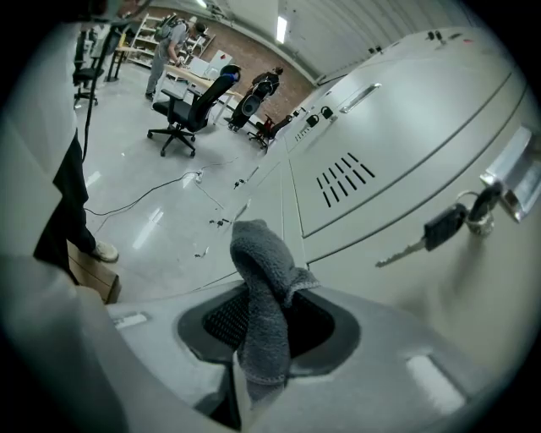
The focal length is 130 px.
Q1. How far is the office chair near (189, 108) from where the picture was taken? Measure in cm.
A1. Roughly 92.4 centimeters.

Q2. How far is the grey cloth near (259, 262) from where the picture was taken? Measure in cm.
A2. Roughly 8.8 centimeters.

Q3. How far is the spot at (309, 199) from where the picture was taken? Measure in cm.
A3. Roughly 17.8 centimeters.

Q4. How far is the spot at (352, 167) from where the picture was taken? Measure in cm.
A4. Roughly 13.7 centimeters.

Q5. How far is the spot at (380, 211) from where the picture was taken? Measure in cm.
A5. Roughly 9.0 centimeters.

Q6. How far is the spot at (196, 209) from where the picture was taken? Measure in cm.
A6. Roughly 112.1 centimeters.

